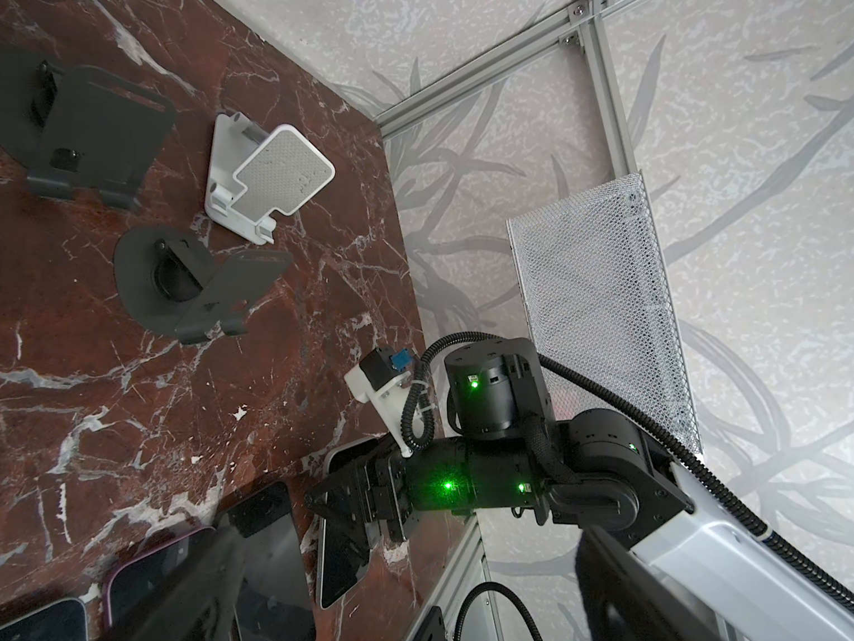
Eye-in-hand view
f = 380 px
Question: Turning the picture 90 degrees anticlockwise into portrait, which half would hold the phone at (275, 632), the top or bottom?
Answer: bottom

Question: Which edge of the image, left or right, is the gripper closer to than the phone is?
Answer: right

